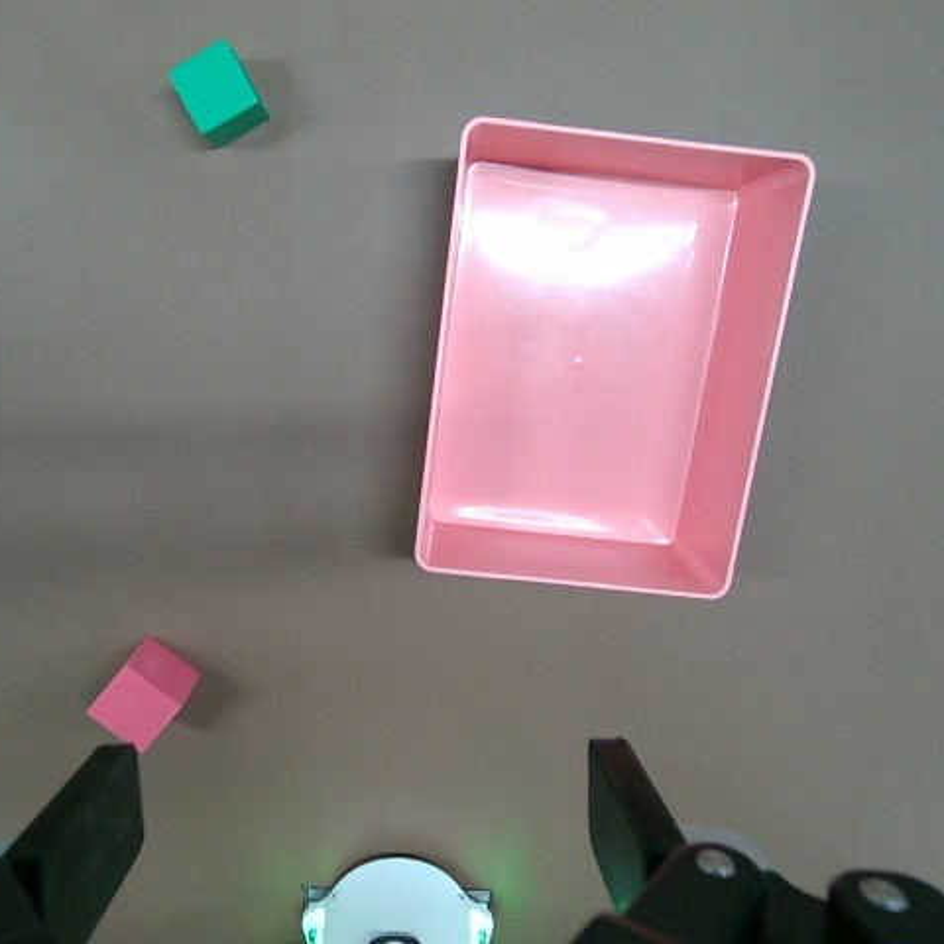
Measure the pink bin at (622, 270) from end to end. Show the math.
Actual size ≈ 33.2 cm
Edges: (587, 585), (640, 137)
Size in the image = √((640 − 587)² + (585 − 137)²) = 451 px
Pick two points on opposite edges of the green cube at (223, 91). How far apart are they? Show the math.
Actual size ≈ 5.1 cm
Edges: (188, 112), (248, 78)
Size in the image = √((248 − 188)² + (112 − 78)²) = 69 px
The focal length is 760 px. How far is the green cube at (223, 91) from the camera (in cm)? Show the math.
Depth = focal length × actual size ÷ size in the image = 760 × 5.1 ÷ 69 = 56.2 cm
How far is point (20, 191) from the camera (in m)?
0.615
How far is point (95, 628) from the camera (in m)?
0.708
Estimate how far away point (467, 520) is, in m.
0.678
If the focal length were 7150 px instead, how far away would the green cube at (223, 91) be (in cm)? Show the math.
Depth = focal length × actual size ÷ size in the image = 7150 × 5.1 ÷ 69 = 528.5 cm
